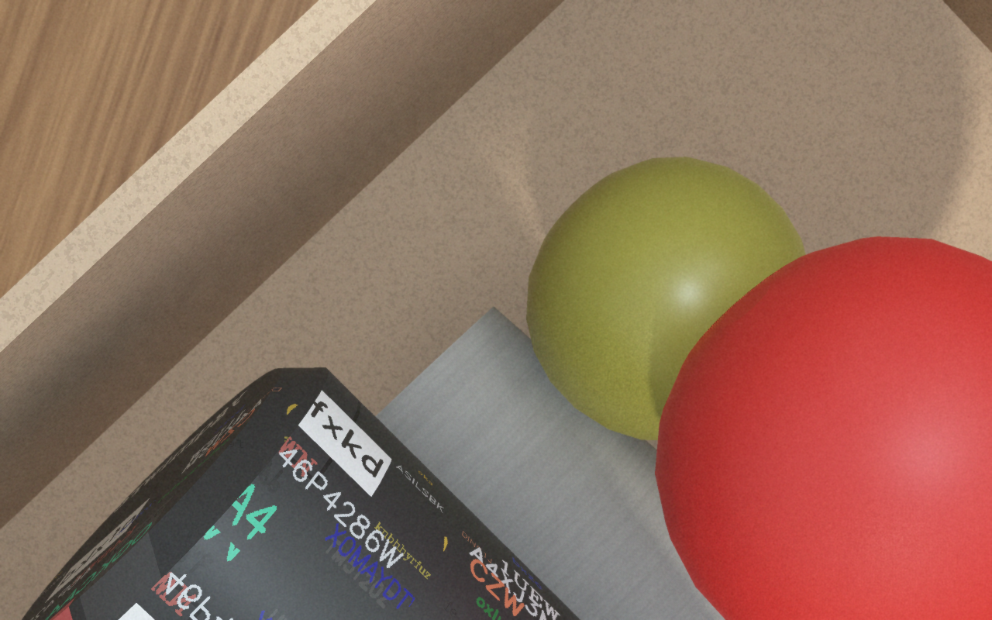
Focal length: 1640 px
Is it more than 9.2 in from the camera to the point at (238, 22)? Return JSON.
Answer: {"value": true}
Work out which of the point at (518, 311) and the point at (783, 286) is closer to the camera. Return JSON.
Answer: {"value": "point at (783, 286)"}
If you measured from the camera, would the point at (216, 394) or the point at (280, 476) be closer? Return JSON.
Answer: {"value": "point at (280, 476)"}
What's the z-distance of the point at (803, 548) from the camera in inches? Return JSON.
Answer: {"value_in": 10.4}
